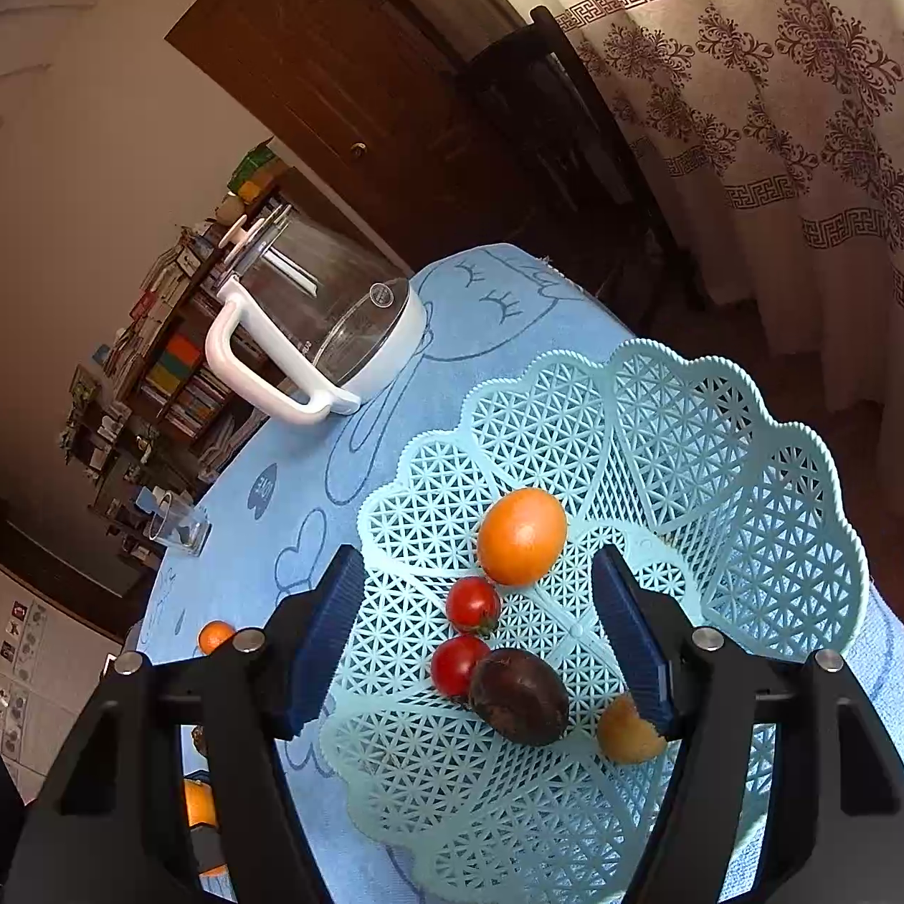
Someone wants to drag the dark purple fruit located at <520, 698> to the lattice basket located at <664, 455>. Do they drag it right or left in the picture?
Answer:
Right
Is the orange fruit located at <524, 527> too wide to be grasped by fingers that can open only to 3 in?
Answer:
No
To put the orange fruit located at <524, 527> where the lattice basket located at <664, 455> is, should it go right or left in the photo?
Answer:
Right
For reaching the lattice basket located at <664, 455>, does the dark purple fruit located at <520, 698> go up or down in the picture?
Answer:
Up
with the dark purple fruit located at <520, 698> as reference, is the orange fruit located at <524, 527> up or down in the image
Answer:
Up
